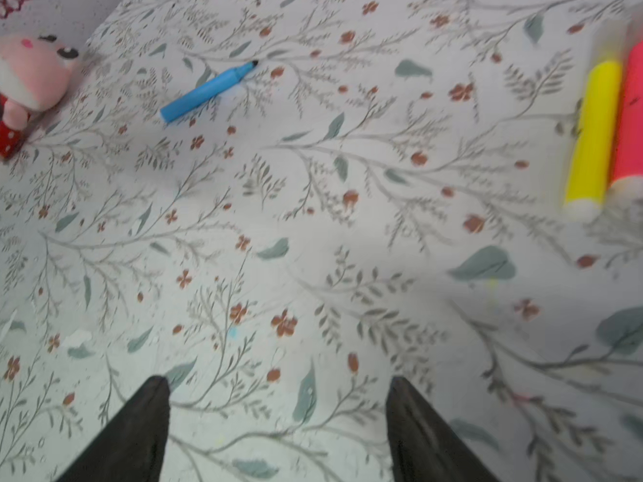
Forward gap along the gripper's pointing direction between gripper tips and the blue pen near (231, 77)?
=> ~0.303 m
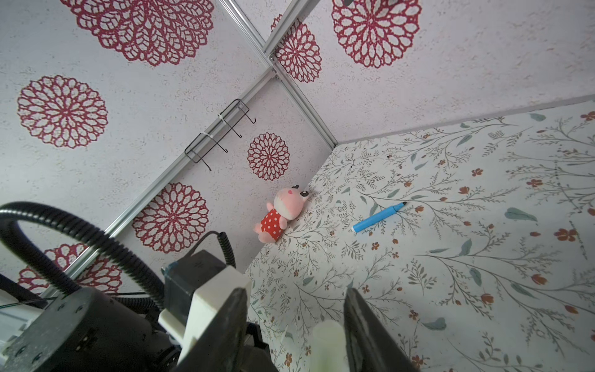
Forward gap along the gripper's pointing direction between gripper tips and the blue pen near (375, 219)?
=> ~0.294 m
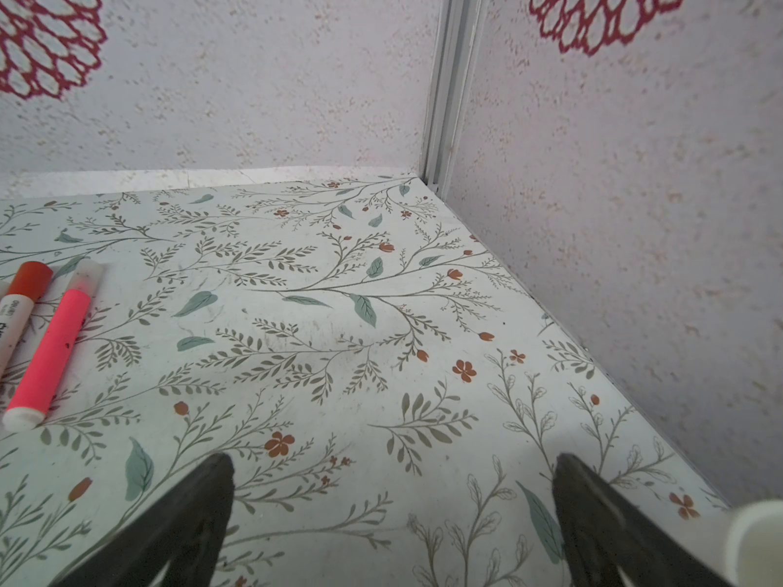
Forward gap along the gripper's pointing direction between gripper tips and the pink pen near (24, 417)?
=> ~0.065 m
